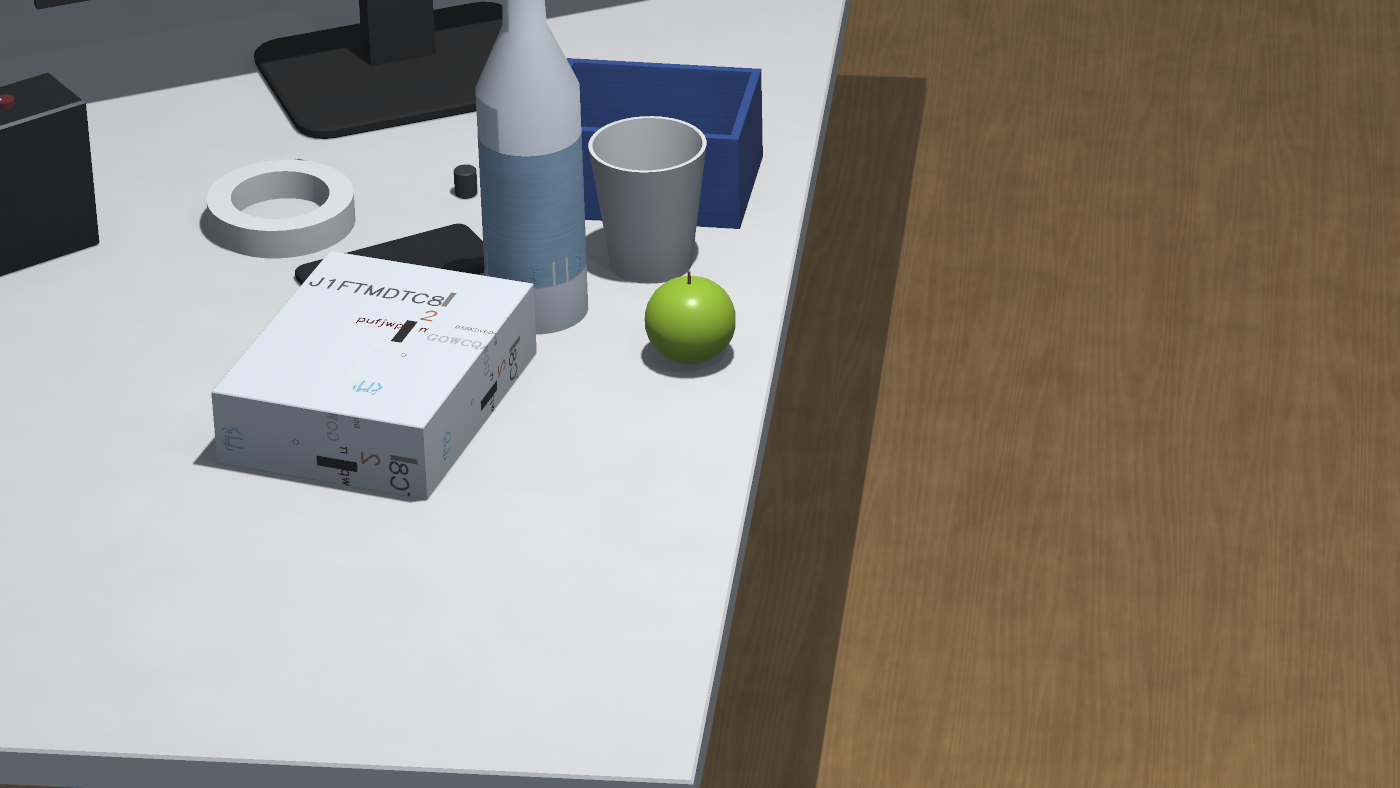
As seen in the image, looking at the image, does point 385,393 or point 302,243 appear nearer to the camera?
point 385,393

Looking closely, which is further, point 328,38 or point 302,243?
point 328,38

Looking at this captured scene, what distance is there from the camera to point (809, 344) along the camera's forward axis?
5444 millimetres

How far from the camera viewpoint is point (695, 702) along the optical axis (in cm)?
330.8

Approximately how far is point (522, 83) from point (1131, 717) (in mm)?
1428

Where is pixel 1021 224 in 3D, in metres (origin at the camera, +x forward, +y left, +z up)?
(5.661, -0.362, 0.191)

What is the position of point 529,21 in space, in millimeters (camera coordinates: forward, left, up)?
(3612, 123, 268)

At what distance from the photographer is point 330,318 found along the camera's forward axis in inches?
142.87

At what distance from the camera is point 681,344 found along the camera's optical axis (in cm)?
364.6

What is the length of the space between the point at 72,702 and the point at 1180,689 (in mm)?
1779

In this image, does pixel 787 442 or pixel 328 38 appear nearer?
pixel 328 38

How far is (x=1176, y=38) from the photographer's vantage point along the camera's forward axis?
604.2 cm

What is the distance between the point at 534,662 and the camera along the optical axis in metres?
3.35

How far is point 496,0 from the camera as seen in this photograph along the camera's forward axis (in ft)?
13.76

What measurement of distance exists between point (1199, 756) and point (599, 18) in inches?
41.55

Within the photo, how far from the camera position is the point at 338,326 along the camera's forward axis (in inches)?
142.48

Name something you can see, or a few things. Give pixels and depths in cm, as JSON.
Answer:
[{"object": "box", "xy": [375, 374], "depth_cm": 356.0}]

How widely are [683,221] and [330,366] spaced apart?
0.33 m
